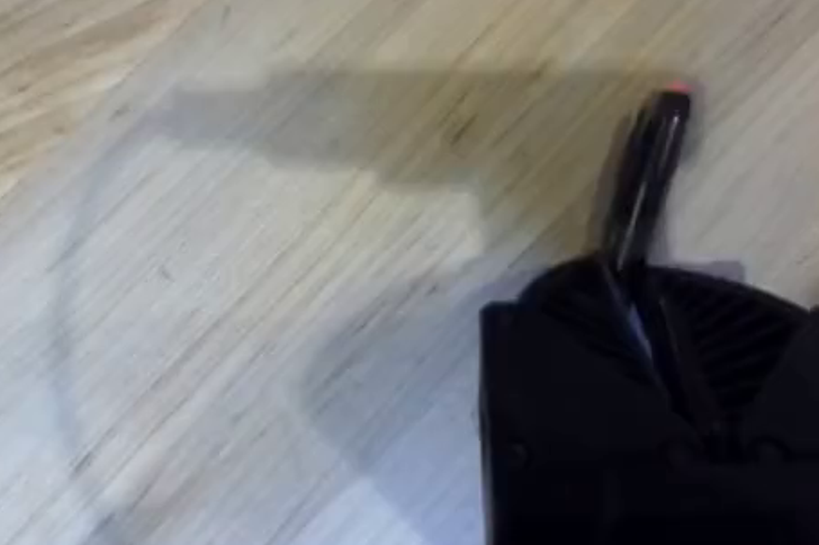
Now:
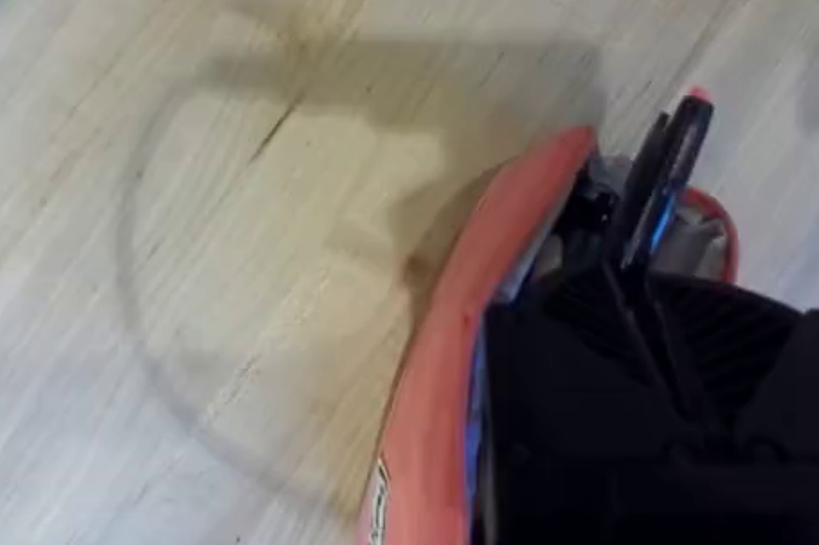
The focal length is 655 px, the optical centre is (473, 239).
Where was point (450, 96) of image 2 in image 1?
out of view
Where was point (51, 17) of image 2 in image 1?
out of view
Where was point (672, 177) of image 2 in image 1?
moved
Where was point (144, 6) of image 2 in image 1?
out of view
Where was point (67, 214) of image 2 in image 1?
out of view
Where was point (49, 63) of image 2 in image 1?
out of view
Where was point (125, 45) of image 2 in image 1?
out of view
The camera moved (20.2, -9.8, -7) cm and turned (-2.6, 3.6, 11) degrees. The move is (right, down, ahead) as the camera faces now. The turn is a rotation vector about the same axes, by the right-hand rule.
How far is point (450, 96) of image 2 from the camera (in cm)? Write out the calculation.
In image 1: out of view, so can't triangulate
Depth ≈ 29.0 cm
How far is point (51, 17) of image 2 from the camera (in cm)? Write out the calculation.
In image 1: out of view, so can't triangulate
Depth ≈ 26.8 cm
